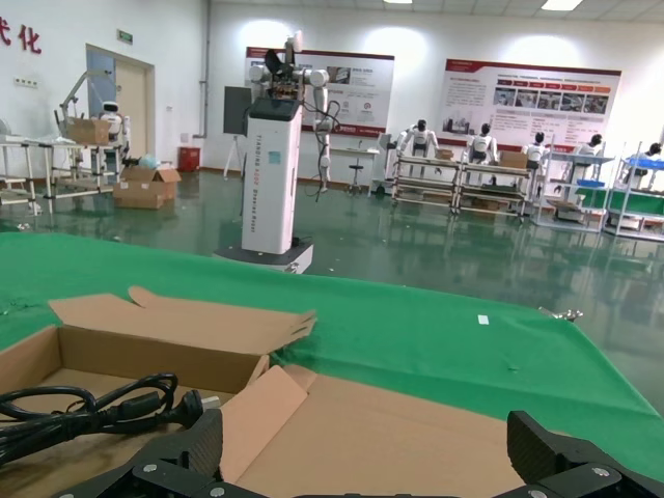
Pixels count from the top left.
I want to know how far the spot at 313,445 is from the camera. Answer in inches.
14.4 inches
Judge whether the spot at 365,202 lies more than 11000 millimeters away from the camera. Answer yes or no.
no
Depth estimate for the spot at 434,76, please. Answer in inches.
242.3 inches
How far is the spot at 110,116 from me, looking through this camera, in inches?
197.5 inches
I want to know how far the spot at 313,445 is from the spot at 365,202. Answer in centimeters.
564.2 centimeters
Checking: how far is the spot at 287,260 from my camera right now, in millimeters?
2576 millimeters
